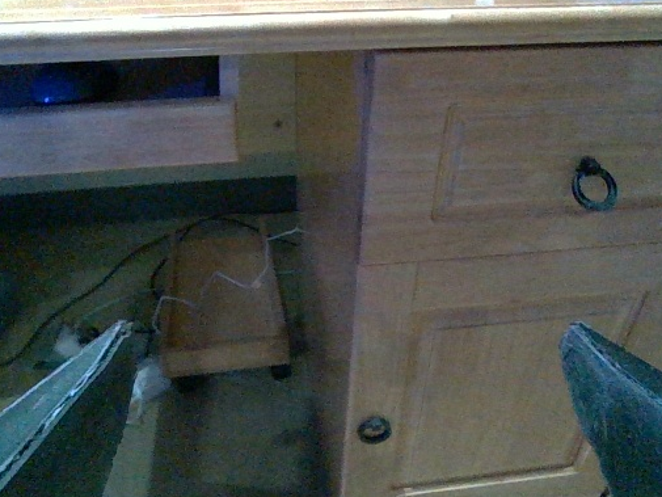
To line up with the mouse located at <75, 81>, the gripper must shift left.
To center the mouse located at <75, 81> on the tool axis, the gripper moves 17cm left and 3cm down.
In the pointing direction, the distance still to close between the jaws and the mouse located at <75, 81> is 30cm.
